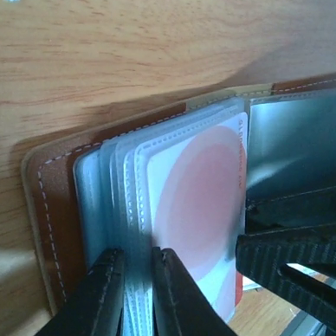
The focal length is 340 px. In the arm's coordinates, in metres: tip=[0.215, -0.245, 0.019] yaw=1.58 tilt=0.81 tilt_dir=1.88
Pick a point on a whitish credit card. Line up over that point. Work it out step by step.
Whitish credit card: pixel (198, 202)
Going straight down, the gripper lands at: (138, 267)
Offset right in the image ≈ 0.024 m
Offset up in the image ≈ 0.014 m
Image right, in the arm's axes = (cos(yaw), sin(yaw)) = (cos(1.58), sin(1.58)) = (-0.009, 1.000)
Image up, in the arm's axes = (-sin(yaw), cos(yaw)) = (-1.000, -0.009)
Move = offset right × image right + offset up × image up = 0.024 × (-0.009, 1.000) + 0.014 × (-1.000, -0.009) = (-0.014, 0.024) m
Goal = tip + move = (0.215, -0.245) + (-0.014, 0.024) = (0.201, -0.221) m
Distance to move = √((-0.014)² + 0.024²) = 0.028 m
Already lined up (within 0.02 m)? 0.028 ≥ 0.02, so no
